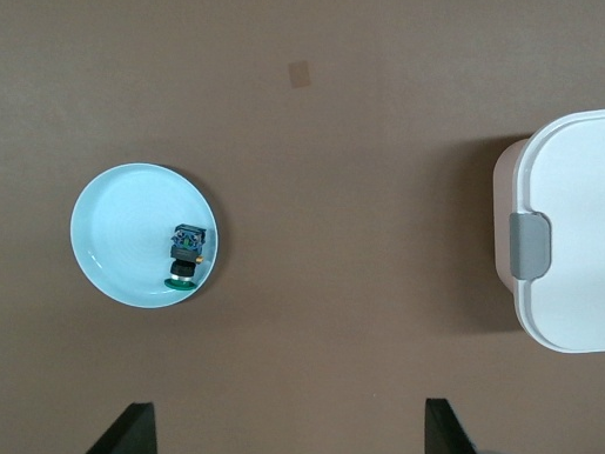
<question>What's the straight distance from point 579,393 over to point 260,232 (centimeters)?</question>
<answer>48.9 cm.</answer>
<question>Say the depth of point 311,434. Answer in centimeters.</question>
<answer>63.3 cm.</answer>
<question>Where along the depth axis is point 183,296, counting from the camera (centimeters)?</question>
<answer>58.2 cm.</answer>
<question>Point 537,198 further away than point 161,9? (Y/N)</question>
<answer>N.</answer>
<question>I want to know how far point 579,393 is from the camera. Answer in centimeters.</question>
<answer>60.2 cm.</answer>
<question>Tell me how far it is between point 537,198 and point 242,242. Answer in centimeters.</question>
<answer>34.7 cm.</answer>
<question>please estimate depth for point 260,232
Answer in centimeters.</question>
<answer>58.5 cm.</answer>
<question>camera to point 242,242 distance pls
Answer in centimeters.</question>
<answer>58.9 cm.</answer>
